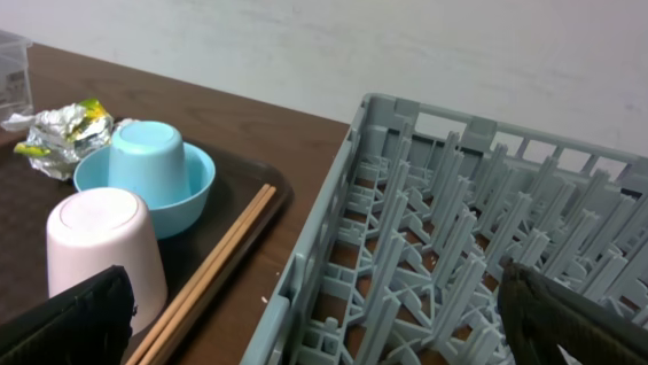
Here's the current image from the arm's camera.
Q: in the photo, which way should the gripper shift sideways to get in line with the light-blue cup at x=149, y=162?
A: Left
Q: Which way along the image's horizontal axis does the upside-down white cup at x=104, y=248 need to go to meet the chopsticks at x=213, y=266? Reply with left or right.
A: Right
Q: With respect to the picture, does the chopsticks at x=213, y=266 head down or up to reach the light-blue cup at x=149, y=162?
A: Up
Q: For reaching the upside-down white cup at x=104, y=248, does the light-blue cup at x=149, y=162 go up or down in the picture?
A: Down
Q: Would the fingertips end up beyond the chopsticks at x=213, y=266 if the gripper moved forward exactly 20in? Write 1 for yes and 0 for no.
A: 1
